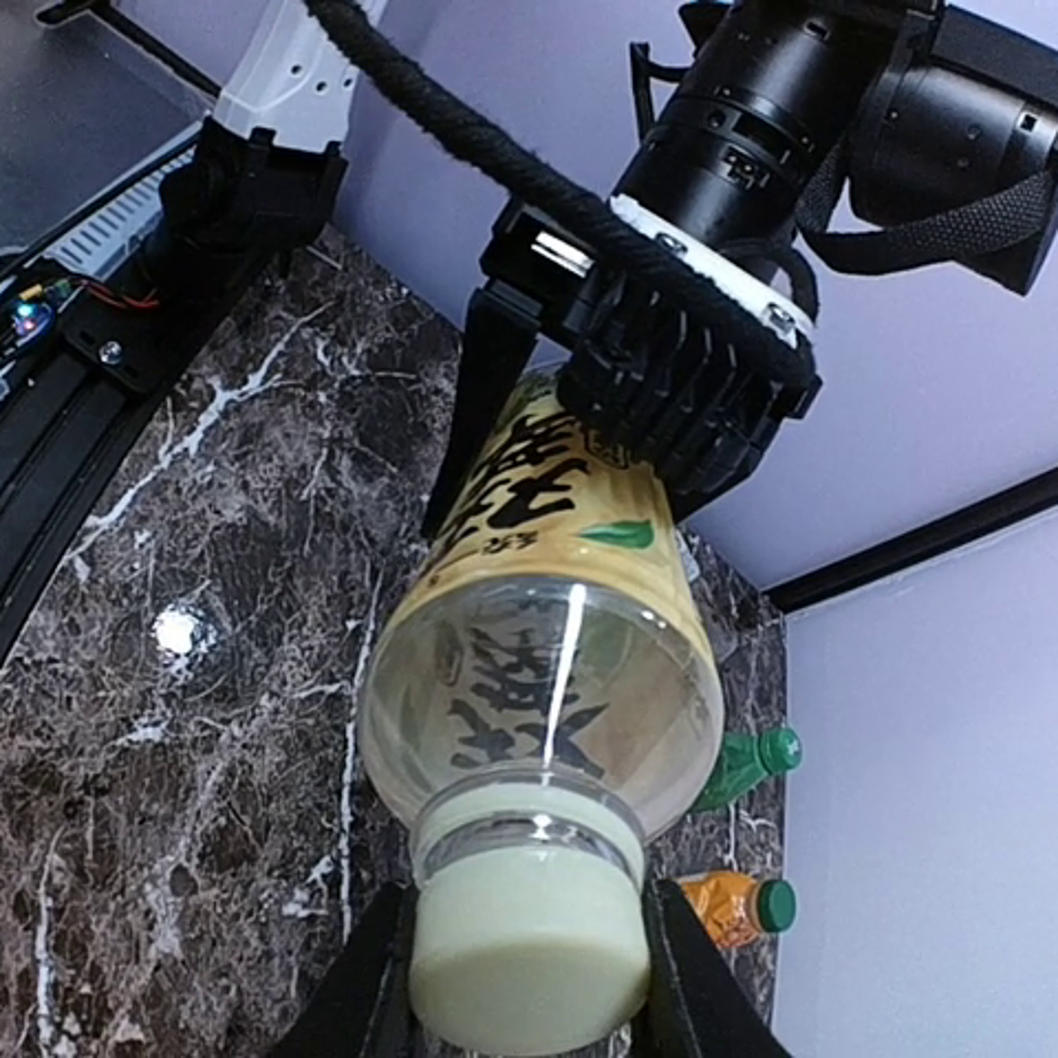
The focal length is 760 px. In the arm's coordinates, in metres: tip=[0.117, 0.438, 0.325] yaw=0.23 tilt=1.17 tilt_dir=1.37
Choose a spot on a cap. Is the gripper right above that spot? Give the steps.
Cap: pixel (532, 964)
Going straight down, the gripper lands at: (530, 914)
Offset right in the picture ≈ -0.014 m
Offset up in the picture ≈ -0.006 m
Picture right, in the arm's axes = (cos(yaw), sin(yaw)) = (cos(0.23), sin(0.23)) = (0.974, 0.228)
Picture up, in the arm's axes = (-sin(yaw), cos(yaw)) = (-0.228, 0.974)
Move = offset right * picture right + offset up * picture up = -0.014 * (0.974, 0.228) + (-0.006) * (-0.228, 0.974) = (-0.012, -0.009) m
Target = tip + move = (0.117, 0.438) + (-0.012, -0.009) = (0.105, 0.429) m
Length of the move = sqrt((-0.012)^2 + (-0.009)^2) = 0.015 m
Lined up (within 0.02 m)? 0.015 < 0.02, so yes
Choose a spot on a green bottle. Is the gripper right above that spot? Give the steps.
Green bottle: pixel (752, 759)
Going straight down, the gripper lands at: (530, 914)
Offset right in the picture ≈ 0.381 m
Offset up in the picture ≈ 0.114 m
Picture right, in the arm's axes = (cos(yaw), sin(yaw)) = (cos(0.23), sin(0.23)) = (0.974, 0.228)
Picture up, in the arm's axes = (-sin(yaw), cos(yaw)) = (-0.228, 0.974)
Move = offset right * picture right + offset up * picture up = 0.381 * (0.974, 0.228) + 0.114 * (-0.228, 0.974) = (0.345, 0.198) m
Target = tip + move = (0.117, 0.438) + (0.345, 0.198) = (0.462, 0.636) m
Length of the move = sqrt(0.345^2 + 0.198^2) = 0.398 m
Lined up (within 0.02 m)? 0.398 >= 0.02, so no
